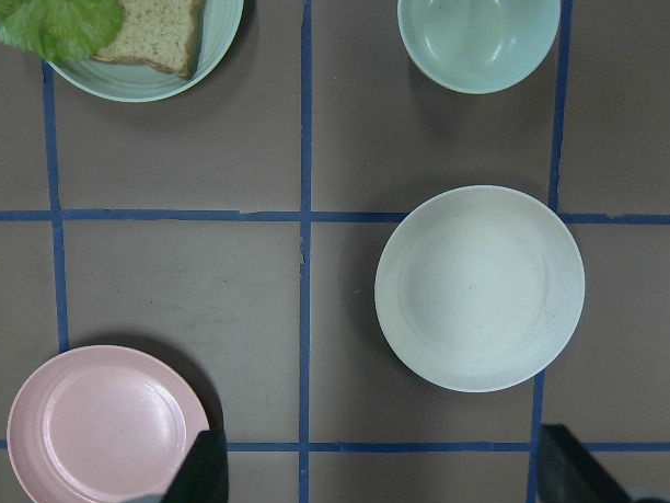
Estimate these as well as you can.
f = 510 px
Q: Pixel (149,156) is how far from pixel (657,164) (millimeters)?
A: About 496 mm
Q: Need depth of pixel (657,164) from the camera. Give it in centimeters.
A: About 49 cm
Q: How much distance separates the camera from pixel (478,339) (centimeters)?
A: About 51 cm
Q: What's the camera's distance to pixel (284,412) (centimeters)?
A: About 53 cm
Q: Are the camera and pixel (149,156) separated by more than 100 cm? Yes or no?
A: No
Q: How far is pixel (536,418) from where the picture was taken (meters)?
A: About 0.53 m
